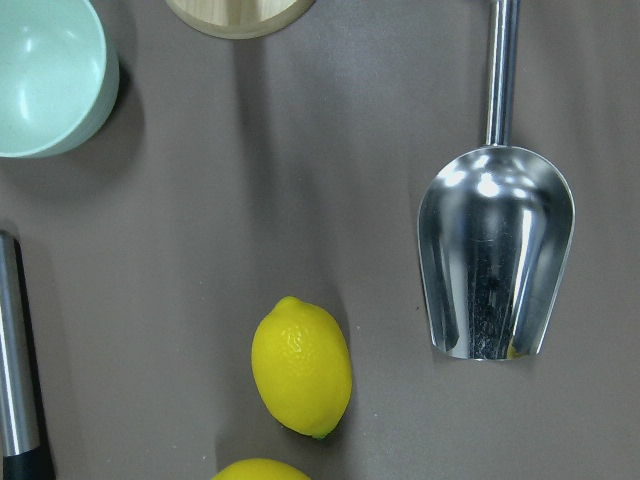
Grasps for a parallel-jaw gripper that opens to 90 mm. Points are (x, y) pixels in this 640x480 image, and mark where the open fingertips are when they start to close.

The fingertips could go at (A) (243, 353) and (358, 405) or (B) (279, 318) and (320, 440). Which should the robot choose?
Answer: A

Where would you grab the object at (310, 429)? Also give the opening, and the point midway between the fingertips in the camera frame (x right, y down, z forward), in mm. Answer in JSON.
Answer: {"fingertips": [[252, 324], [358, 405]], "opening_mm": 90, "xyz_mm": [-11, 85, 315]}

